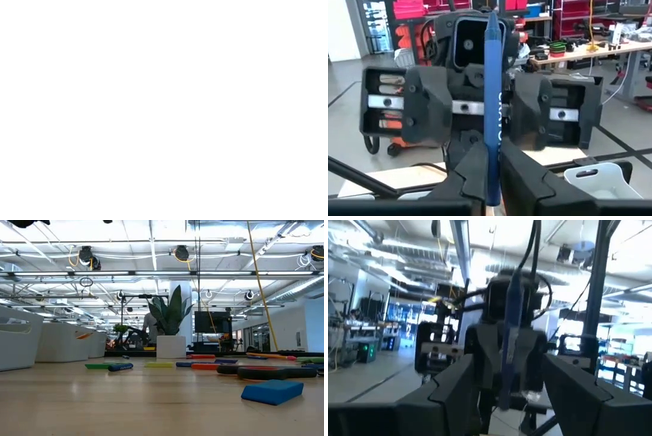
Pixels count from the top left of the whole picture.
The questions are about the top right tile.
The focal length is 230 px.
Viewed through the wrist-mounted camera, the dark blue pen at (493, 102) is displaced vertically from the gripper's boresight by 25 millimetres up.
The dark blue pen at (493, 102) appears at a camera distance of 96 millimetres.
